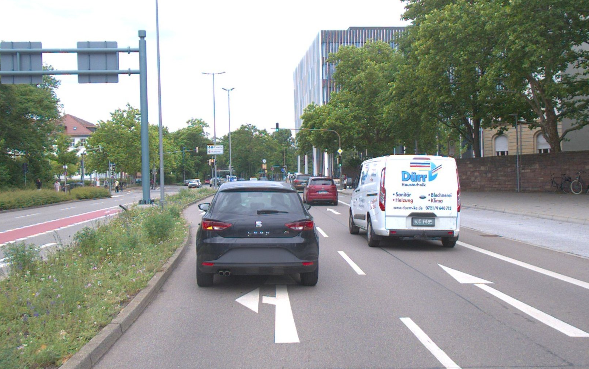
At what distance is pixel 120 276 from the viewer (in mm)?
8596

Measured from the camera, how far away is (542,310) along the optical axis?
691 cm

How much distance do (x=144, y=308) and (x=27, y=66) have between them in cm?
2226

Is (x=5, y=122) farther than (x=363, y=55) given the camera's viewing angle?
No

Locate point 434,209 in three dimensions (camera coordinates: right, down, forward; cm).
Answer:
(286, 48, 1210)

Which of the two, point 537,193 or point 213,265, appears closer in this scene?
point 213,265

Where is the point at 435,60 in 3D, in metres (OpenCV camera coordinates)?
(7.21, -6.04, 30.12)

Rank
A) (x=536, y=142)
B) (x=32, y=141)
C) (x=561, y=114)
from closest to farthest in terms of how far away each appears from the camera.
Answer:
(x=561, y=114) → (x=32, y=141) → (x=536, y=142)

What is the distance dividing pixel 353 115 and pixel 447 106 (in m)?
21.2

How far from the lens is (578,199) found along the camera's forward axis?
26806 mm

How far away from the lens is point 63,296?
262 inches

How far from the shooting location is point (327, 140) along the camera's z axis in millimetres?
64933

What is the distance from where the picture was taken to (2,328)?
5540 mm

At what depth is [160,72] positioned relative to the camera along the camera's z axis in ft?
103

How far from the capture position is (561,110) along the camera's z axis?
36.9 meters

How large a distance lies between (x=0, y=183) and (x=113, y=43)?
1133 inches

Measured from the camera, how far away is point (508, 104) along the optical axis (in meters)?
37.9

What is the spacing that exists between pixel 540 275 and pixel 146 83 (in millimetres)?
20332

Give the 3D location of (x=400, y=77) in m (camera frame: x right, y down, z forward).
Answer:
(6.63, -6.39, 36.87)

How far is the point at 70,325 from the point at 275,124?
54.7 meters

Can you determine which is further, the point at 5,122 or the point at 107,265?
the point at 5,122

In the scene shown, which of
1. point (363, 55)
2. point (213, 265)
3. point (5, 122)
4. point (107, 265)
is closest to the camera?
point (213, 265)

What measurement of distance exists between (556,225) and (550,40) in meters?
13.5
